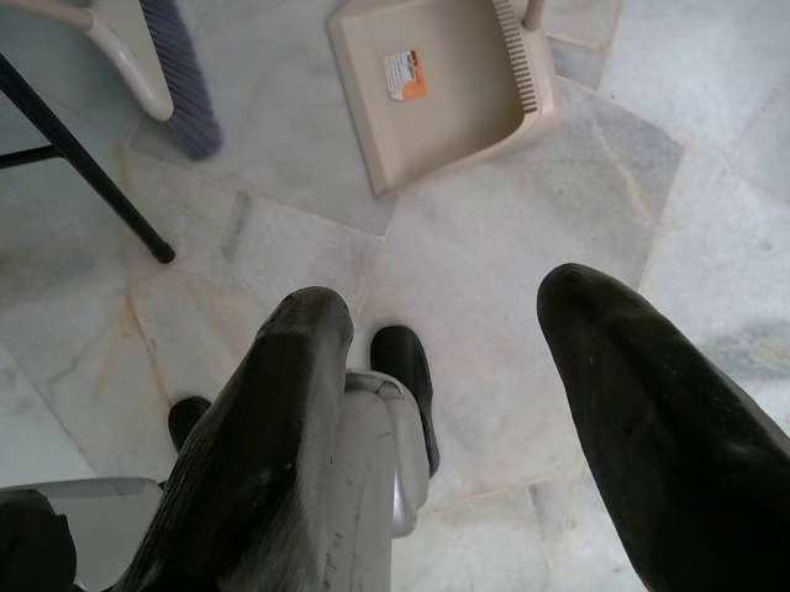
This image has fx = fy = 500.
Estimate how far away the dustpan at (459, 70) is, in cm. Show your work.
Real span ≈ 24.7 cm
Opposite edges: (348, 102), (548, 45)
Apparent span = sqrt((548 - 348)^2 + (102 - 45)^2) = 208 px
Depth = focal length * real span / apparent span = 500 * 24.7 / 208 = 59.4 cm
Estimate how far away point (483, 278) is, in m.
0.630
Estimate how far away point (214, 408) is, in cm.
6.5
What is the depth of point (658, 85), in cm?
62.1
